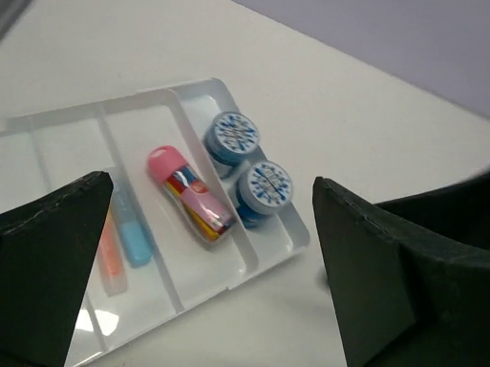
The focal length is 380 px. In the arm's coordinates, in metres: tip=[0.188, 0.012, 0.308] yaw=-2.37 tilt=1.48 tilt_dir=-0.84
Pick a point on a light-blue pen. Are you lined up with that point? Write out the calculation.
Light-blue pen: at (136, 245)
Spot straight below the gripper: (108, 309)
Gap right in the image: about 0.016 m
Gap up in the image: about 0.064 m
Image right, in the arm's axes = (cos(yaw), sin(yaw)) = (cos(-2.37), sin(-2.37)) = (-0.717, -0.697)
Image up, in the arm's axes = (-sin(yaw), cos(yaw)) = (0.697, -0.717)
Move = gap right * image right + gap up * image up = 0.016 * (-0.717, -0.697) + 0.064 * (0.697, -0.717) = (0.033, -0.057) m
Goal = tip + move = (0.188, 0.012) + (0.033, -0.057) = (0.221, -0.045) m
Distance to move = sqrt(0.033^2 + (-0.057)^2) = 0.066 m
Lined up (within 0.02 m)? 0.066 >= 0.02, so no
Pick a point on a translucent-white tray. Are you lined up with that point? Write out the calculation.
Translucent-white tray: at (9, 163)
Spot straight below the gripper: (108, 309)
Gap right in the image: about -0.133 m
Gap up in the image: about 0.140 m
Image right, in the arm's axes = (cos(yaw), sin(yaw)) = (cos(-2.37), sin(-2.37)) = (-0.717, -0.697)
Image up, in the arm's axes = (-sin(yaw), cos(yaw)) = (0.697, -0.717)
Move = gap right * image right + gap up * image up = -0.133 * (-0.717, -0.697) + 0.140 * (0.697, -0.717) = (0.193, -0.008) m
Goal = tip + move = (0.188, 0.012) + (0.193, -0.008) = (0.381, 0.004) m
Distance to move = sqrt(0.193^2 + (-0.008)^2) = 0.193 m
Lined up (within 0.02 m)? 0.193 >= 0.02, so no
